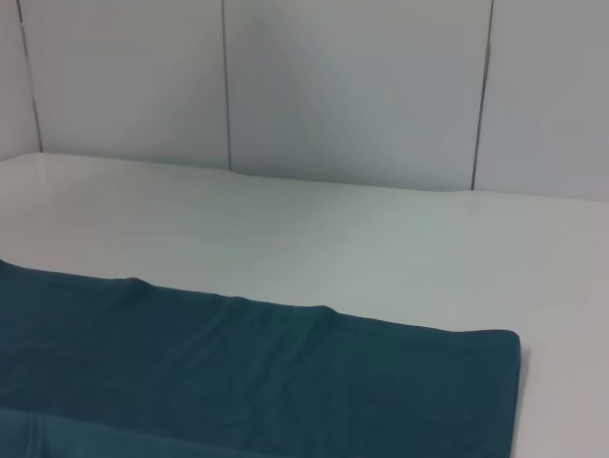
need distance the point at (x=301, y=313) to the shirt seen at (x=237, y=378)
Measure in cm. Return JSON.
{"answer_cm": 10.9}

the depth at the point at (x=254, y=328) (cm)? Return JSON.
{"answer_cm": 50.3}

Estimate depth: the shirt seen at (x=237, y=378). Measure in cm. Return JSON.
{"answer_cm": 43.5}

